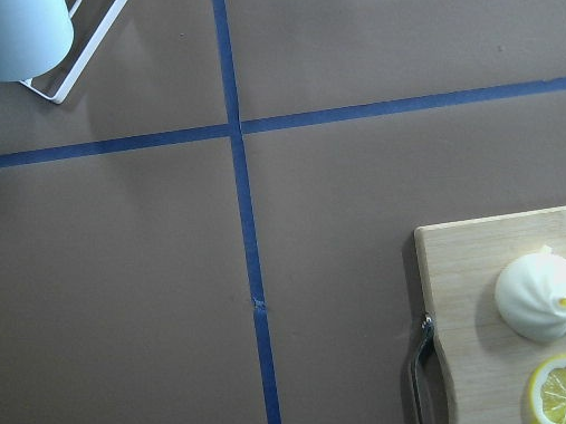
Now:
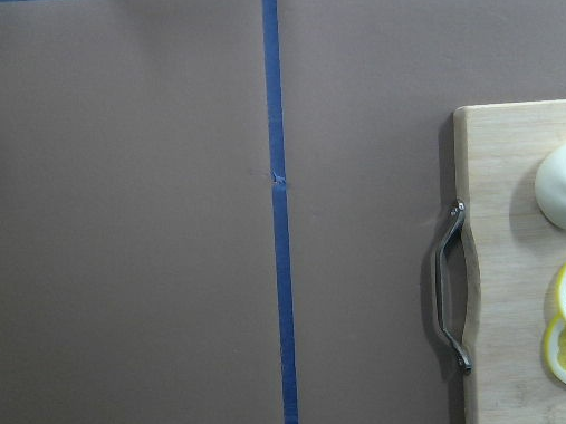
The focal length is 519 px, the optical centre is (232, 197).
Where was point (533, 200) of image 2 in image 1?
[495, 311]
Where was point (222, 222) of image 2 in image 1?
[210, 347]
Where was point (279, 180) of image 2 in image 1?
[259, 304]
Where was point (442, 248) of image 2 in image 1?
[416, 360]
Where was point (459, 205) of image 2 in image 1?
[427, 319]
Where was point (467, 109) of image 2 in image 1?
[423, 230]
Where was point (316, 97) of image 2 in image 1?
[286, 227]
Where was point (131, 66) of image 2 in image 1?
[120, 212]
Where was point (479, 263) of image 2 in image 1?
[452, 374]
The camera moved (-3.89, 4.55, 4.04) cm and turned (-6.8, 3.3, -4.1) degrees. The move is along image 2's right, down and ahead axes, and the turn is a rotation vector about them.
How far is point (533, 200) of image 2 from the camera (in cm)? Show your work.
Same point in image 1: (495, 311)
Lens distortion: small
With the camera's turn undone = (495, 311) rotated by (6.8, -3.3, 4.1) degrees = (447, 262)
Disparity in x = 447 - 533 = -86 px
Pixels from centre = 447 - 232 = 215 px
Depth = (focal length * move right - pixels from centre * move ahead) / disparity = (519 * (-3.89) - 215 * 4.04) / (-86) = (-2018.91 - 868.6) / (-86) = -2887.51 / (-86) = 33.6 cm
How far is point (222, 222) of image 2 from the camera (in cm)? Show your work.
Same point in image 1: (210, 347)
Lens distortion: small
With the camera's turn undone = (210, 347) rotated by (6.8, -3.3, 4.1) degrees = (173, 280)
Disparity in y = 280 - 222 = 58 px
Pixels from centre = 280 - 197 = 83 px
Depth = (focal length * move down - pixels from centre * move ahead) / disparity = (519 * 4.55 - 83 * 4.04) / 58 = (2361.45 - 335.32) / 58 = 2026.13 / 58 = 34.9 cm
